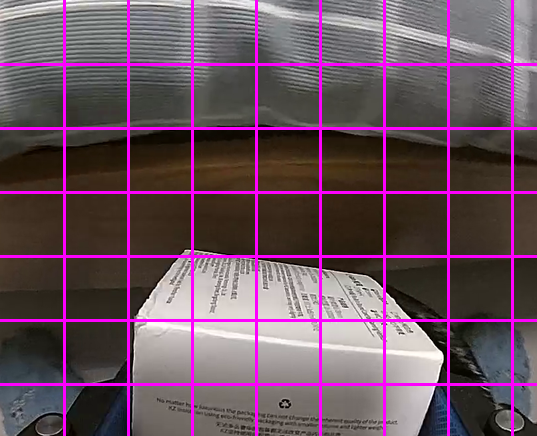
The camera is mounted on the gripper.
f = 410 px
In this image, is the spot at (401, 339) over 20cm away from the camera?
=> no
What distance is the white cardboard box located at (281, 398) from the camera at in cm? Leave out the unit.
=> 8.4
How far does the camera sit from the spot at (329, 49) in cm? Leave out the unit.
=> 9.6
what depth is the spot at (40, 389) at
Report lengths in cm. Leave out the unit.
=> 42.1
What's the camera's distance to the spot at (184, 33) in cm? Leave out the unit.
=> 8.7
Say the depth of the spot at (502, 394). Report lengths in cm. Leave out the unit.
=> 45.7
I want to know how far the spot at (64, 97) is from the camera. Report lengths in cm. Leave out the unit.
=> 9.0
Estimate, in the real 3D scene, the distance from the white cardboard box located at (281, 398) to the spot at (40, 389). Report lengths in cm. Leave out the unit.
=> 47.6
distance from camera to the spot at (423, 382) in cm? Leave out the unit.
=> 8.5
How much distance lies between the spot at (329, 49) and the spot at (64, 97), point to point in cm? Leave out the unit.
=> 6.7
